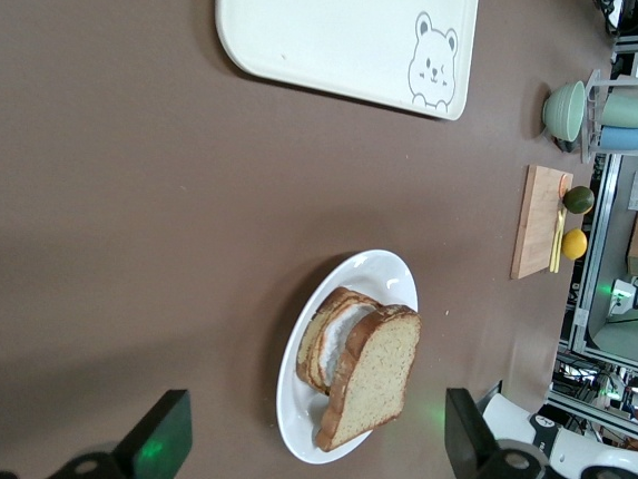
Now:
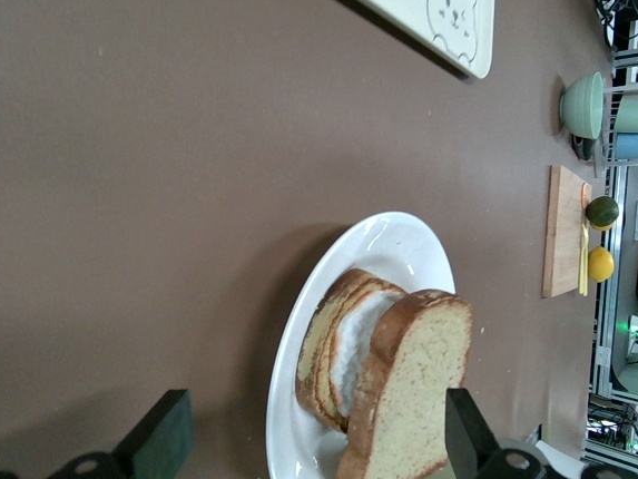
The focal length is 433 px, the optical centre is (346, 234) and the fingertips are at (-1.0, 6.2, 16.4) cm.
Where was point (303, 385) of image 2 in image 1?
[301, 367]
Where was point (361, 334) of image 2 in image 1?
[340, 335]
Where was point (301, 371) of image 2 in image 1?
[299, 357]
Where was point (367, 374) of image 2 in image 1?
[342, 364]
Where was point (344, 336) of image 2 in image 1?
[329, 337]
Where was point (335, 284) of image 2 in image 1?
[325, 300]
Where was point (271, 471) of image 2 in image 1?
[279, 420]
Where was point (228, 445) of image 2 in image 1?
[253, 403]
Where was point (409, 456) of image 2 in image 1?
[370, 412]
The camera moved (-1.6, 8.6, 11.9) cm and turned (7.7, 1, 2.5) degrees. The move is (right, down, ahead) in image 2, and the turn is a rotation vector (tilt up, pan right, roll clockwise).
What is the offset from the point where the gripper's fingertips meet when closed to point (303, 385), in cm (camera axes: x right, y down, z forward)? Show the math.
Match in image 1: (301, 367)
Lens distortion: small
Corrected for the turn = (301, 367) rotated by (-7.7, -1, -2.5) degrees = (298, 436)
Parallax in y = 436 - 385 = 51 px
Pixels from centre = 436 - 234 = 202 px
Depth = (focal length * move down - pixels from centre * move ahead) / parallax = (433 * 8.6 - 202 * 11.9) / 51 = (3723.8 - 2403.8) / 51 = 1320 / 51 = 25.9 cm
Right of the camera = (x - centre x) * depth / focal length = (303 - 346) * 25.9 / 433 = -2.6 cm
Down from the camera = (y - centre y) * depth / focal length = (385 - 234) * 25.9 / 433 = 9.0 cm
Offset = (right, down, depth) - fingertips = (-2.6, 9.0, 25.9) - (-1.0, 6.2, 16.4) = (-1.6, 2.8, 9.5) cm
Is that point where the fingertips would close? no
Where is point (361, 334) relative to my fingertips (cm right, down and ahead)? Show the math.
Match in image 1: (340, 335)
Lens distortion: small
Corrected for the turn = (340, 335) rotated by (-7.7, -1, -2.5) degrees = (338, 399)
Parallax in y = 399 - 334 = 65 px
Pixels from centre = 399 - 234 = 165 px
Depth = (focal length * move down - pixels from centre * move ahead) / parallax = (433 * 8.6 - 165 * 11.9) / 65 = (3723.8 - 1963.5) / 65 = 1760.3 / 65 = 27.1 cm
Right of the camera = (x - centre x) * depth / focal length = (361 - 346) * 27.1 / 433 = 0.9 cm
Down from the camera = (y - centre y) * depth / focal length = (334 - 234) * 27.1 / 433 = 6.3 cm
Offset = (right, down, depth) - fingertips = (0.9, 6.3, 27.1) - (-1.0, 6.2, 16.4) = (1.9, 0.1, 10.7) cm
Is that point where the fingertips would close? no
